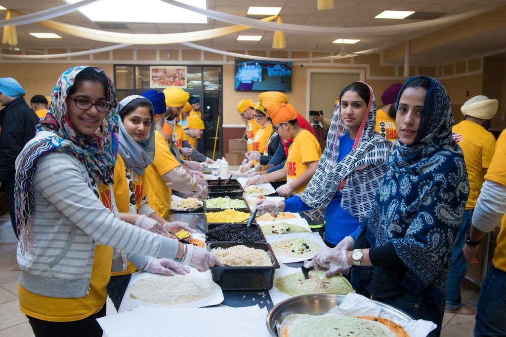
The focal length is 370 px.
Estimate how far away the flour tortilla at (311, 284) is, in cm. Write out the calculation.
Endpoints: (275, 284), (348, 281)
Actual size ≈ 27.9 cm
Size in the image = √((348 - 275)² + (284 - 281)²) = 73 px
Depth = focal length · actual size / size in the image = 370 · 27.9 / 73 = 141.4 cm
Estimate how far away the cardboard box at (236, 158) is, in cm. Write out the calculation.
Endpoints: (225, 157), (244, 157)
Actual size ≈ 32.7 cm
Size in the image = 244 - 225 = 19 px
Depth = focal length · actual size / size in the image = 370 · 32.7 / 19 = 636.8 cm
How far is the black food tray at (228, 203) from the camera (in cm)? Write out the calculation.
Endpoints: (203, 204), (247, 203)
Actual size ≈ 27.9 cm
Size in the image = √((247 - 203)² + (204 - 203)²) = 44 px
Depth = focal length · actual size / size in the image = 370 · 27.9 / 44 = 234.6 cm
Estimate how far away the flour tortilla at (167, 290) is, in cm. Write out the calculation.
Endpoints: (130, 290), (213, 290)
Actual size ≈ 30.6 cm
Size in the image = 213 - 130 = 83 px
Depth = focal length · actual size / size in the image = 370 · 30.6 / 83 = 136.4 cm
